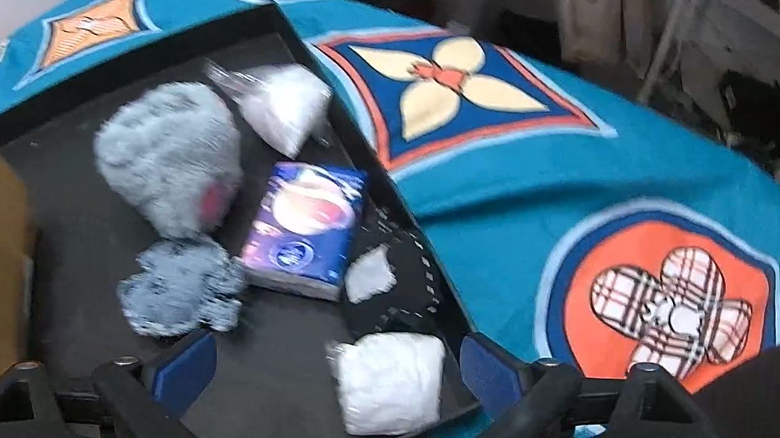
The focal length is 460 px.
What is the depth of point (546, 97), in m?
0.283
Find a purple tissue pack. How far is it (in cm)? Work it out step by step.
Pixel: (298, 241)
Opposite edges: (257, 214), (351, 240)
Span in the image = sqrt((351 - 257)**2 + (240 - 214)**2) = 98 px
Real span ~ 4.7 cm
Distance from the camera = focal length * real span / span in the image = 460 * 4.7 / 98 = 22.1 cm
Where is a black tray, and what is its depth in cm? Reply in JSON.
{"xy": [268, 407], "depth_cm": 17.9}
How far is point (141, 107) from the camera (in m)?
0.220
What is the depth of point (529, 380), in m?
0.086
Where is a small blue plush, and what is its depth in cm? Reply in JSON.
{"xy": [165, 150], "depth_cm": 19.9}
